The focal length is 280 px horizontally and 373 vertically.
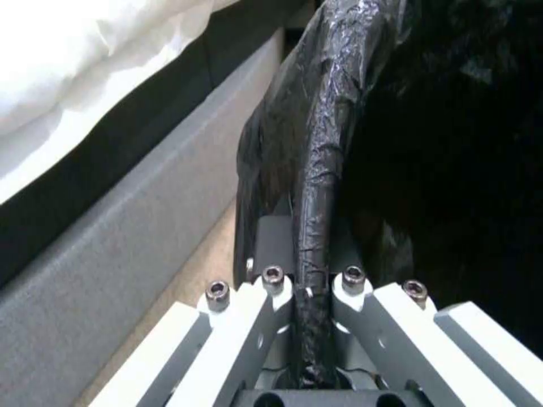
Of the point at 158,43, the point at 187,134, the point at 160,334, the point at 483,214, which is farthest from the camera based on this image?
the point at 187,134

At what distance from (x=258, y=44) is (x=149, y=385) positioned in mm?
751

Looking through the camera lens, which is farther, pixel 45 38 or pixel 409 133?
pixel 45 38

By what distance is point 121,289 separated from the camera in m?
0.404

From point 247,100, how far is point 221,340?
0.626 m

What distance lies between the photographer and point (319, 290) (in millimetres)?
91

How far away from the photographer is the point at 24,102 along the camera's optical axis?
213 mm

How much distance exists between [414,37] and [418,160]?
81 mm

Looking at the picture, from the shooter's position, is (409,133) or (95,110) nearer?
(409,133)

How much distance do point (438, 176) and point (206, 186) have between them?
0.421 m

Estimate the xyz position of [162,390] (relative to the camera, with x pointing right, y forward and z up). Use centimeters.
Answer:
(-2.7, 6.8, -3.4)

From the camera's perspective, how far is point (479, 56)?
0.156 meters

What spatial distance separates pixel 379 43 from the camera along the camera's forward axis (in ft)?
0.367

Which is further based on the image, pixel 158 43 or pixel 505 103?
pixel 158 43

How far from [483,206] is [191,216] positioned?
43.9cm

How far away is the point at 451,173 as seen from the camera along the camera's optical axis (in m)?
0.202

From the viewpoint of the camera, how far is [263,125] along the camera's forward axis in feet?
0.514

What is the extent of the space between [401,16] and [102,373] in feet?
1.601

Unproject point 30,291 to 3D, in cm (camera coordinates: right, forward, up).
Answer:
(-26.2, 29.9, -7.0)

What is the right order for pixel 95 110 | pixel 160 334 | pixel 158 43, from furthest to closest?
pixel 158 43, pixel 95 110, pixel 160 334

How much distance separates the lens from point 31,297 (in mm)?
301

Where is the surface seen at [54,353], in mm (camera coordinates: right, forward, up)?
(-269, 340, -137)

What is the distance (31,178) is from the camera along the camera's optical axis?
0.238m
